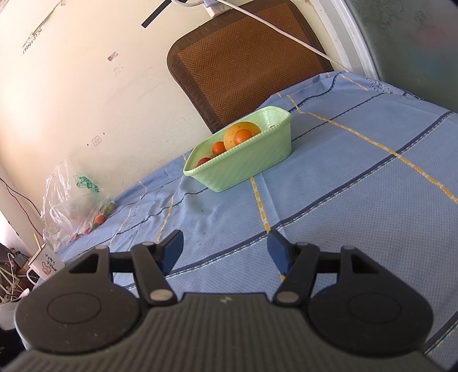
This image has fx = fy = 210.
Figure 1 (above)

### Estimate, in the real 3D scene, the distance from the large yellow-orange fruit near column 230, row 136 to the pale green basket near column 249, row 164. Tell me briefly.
~6.7 centimetres

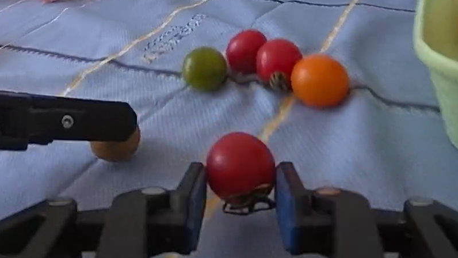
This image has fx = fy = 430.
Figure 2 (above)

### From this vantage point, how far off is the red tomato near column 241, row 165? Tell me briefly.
Its depth is about 13.9 centimetres.

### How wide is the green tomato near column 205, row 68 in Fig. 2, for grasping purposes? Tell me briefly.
Just about 2.8 centimetres.

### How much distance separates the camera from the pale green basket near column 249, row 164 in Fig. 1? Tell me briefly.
Roughly 28.3 centimetres.

